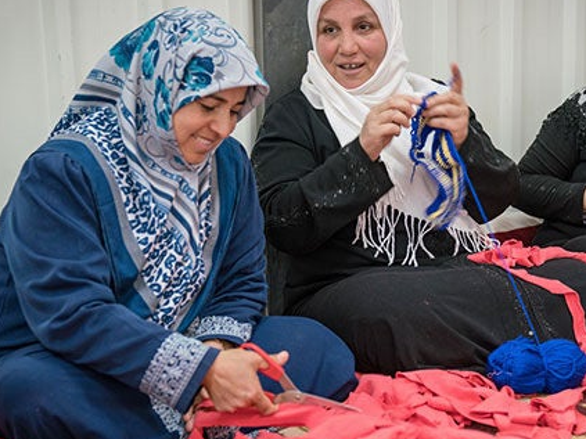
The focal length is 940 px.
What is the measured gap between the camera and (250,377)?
171 cm

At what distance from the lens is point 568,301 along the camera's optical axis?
2.45 metres

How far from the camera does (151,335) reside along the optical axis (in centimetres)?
176

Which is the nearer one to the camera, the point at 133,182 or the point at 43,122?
the point at 133,182

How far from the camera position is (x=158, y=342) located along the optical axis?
175cm

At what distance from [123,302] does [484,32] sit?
6.38 feet

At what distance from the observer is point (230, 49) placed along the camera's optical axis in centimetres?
191

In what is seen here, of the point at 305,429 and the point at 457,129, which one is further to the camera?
the point at 457,129

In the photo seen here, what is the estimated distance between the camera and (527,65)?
3.48 metres

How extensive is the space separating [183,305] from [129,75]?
50 cm

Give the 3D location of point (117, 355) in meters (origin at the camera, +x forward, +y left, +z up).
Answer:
(1.76, 0.33, -0.25)

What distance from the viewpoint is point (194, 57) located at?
1.88 meters

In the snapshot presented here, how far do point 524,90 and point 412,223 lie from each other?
1139 mm

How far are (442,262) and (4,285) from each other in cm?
120

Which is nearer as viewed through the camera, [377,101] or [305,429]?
[305,429]

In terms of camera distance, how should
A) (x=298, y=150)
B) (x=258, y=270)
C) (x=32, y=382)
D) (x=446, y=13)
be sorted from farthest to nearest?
1. (x=446, y=13)
2. (x=298, y=150)
3. (x=258, y=270)
4. (x=32, y=382)

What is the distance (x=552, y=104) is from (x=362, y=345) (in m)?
1.59

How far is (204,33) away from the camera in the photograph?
1898mm

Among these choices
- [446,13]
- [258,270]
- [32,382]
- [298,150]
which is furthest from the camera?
[446,13]

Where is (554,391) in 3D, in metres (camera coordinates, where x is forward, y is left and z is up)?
(2.25, -0.64, -0.42)

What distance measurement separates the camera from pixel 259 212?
2.26 m

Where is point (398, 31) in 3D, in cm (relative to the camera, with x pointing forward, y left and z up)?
(270, -30, 54)

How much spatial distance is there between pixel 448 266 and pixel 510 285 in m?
0.19
